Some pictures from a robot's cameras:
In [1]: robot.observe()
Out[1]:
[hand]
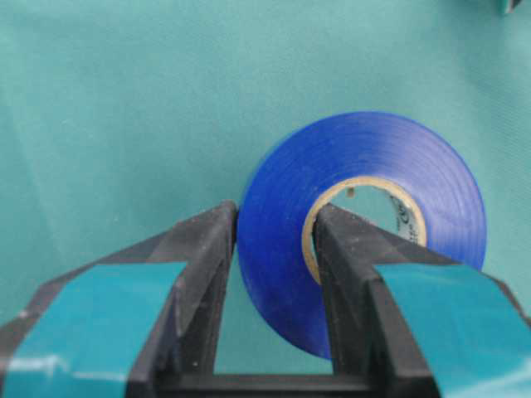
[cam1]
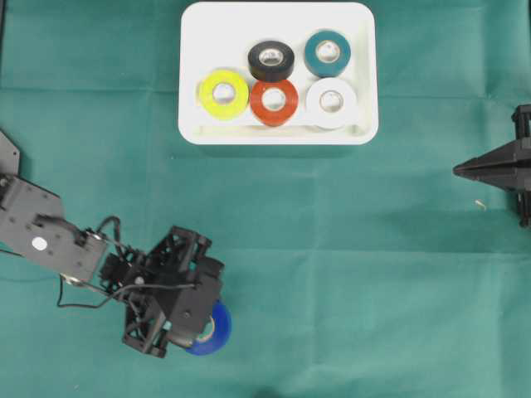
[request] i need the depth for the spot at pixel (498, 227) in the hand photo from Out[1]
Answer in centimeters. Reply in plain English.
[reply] Looking through the camera, the spot at pixel (498, 227) in the hand photo from Out[1] is about 23.0 cm away.
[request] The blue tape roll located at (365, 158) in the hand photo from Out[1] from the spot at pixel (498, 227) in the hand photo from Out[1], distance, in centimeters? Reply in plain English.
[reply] The distance separating the blue tape roll located at (365, 158) in the hand photo from Out[1] and the spot at pixel (498, 227) in the hand photo from Out[1] is roughly 11.9 cm.
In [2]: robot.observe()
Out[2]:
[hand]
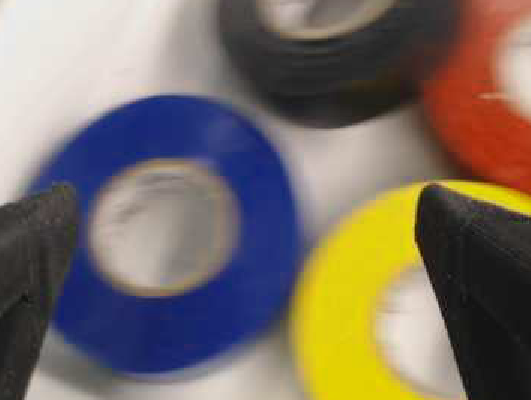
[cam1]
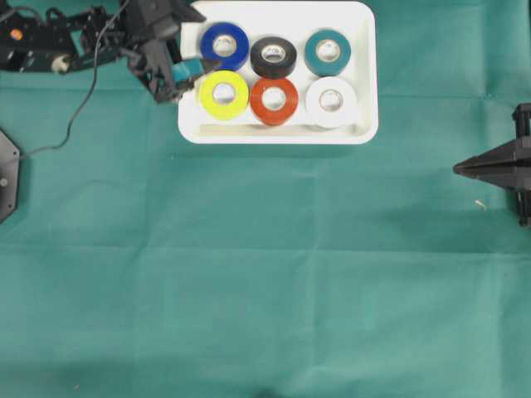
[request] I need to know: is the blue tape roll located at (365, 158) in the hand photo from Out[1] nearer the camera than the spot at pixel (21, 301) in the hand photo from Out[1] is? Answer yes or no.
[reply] Yes
